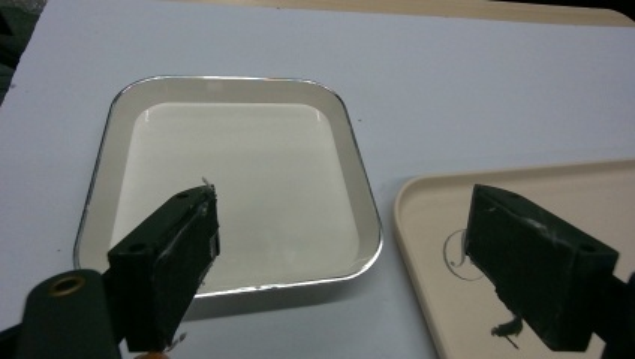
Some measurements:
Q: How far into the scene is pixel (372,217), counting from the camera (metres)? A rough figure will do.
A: 0.20 m.
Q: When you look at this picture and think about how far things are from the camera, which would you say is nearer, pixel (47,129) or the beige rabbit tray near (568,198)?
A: Pixel (47,129).
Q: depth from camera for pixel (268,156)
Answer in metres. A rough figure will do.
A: 0.22 m.
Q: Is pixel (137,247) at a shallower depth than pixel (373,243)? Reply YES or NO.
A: YES.
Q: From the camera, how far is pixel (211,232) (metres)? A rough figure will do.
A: 0.09 m.
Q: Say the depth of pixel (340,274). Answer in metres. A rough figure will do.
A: 0.18 m.
